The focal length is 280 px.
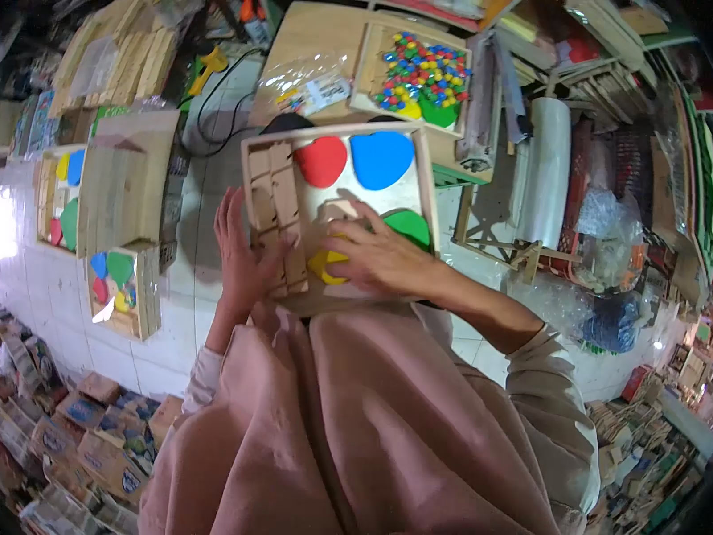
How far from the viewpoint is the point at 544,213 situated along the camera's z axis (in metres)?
0.647

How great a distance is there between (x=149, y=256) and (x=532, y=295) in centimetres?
132.0

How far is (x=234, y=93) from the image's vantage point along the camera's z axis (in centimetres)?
77.0

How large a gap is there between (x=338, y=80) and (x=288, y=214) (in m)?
0.389

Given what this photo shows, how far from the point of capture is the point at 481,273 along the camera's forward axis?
3.351 ft

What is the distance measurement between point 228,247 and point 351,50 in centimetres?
56.2

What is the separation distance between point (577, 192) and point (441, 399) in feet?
3.047

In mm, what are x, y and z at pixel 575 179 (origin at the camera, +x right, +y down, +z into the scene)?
(776, -311, 696)

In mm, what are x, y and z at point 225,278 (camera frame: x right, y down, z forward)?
(-168, 14, 324)

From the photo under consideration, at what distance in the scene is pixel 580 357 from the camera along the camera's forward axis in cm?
119.5

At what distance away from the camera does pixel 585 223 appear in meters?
0.633

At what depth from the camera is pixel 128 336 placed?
0.587m

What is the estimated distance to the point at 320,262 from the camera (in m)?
0.391

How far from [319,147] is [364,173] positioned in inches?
3.00

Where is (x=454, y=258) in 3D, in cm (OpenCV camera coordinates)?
(38.1, -3.3, 101.8)

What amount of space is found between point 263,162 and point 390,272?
227mm

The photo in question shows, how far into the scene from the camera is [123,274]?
559 mm

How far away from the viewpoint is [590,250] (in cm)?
68.3
